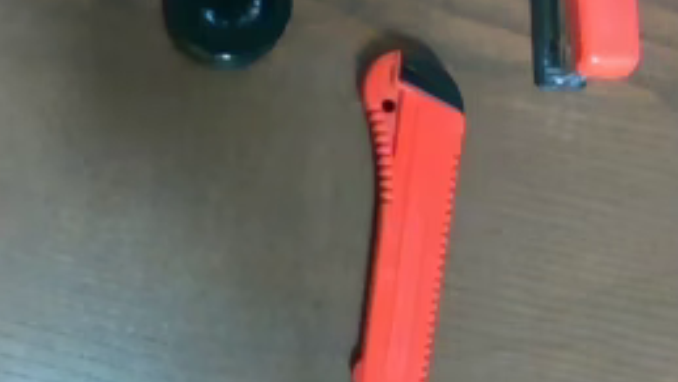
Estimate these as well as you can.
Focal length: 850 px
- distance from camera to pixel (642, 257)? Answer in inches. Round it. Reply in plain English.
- Pixel (642, 257) has a depth from the camera of 14 in.
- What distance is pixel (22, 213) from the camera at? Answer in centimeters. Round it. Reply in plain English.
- The distance from the camera to pixel (22, 213) is 30 cm.
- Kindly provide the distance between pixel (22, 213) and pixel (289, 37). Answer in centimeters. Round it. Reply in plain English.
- Pixel (289, 37) lies at a distance from pixel (22, 213) of about 12 cm.
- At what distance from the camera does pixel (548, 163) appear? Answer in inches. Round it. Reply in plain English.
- The distance between the lens and pixel (548, 163) is 14 in.
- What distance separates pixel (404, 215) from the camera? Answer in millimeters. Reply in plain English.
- In camera coordinates, pixel (404, 215) has a depth of 314 mm.
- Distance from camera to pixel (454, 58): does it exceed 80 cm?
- Nope
